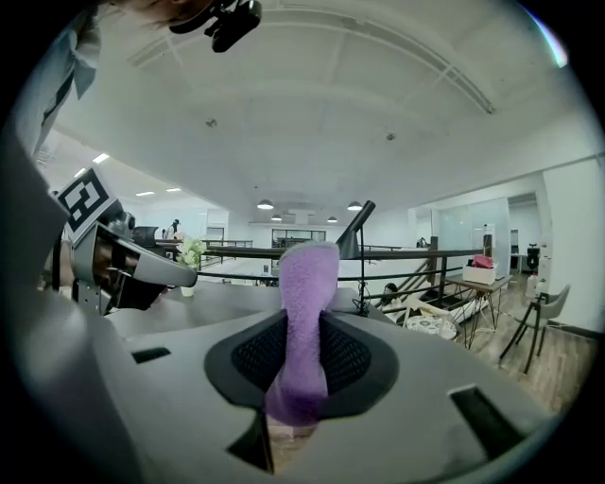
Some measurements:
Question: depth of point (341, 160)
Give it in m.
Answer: About 3.61 m

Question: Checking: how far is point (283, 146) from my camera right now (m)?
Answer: About 3.10 m

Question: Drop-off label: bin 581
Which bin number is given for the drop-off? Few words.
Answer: Bin 581

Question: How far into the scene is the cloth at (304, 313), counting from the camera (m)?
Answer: About 0.09 m

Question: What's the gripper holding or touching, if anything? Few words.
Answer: A fuzzy purple cloth

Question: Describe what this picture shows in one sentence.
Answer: A fisheye view from a gripper holding a fuzzy purple cloth in a bright office with black railings, hanging lamps, and a table and chair off to the right.

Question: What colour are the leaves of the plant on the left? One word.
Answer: Green

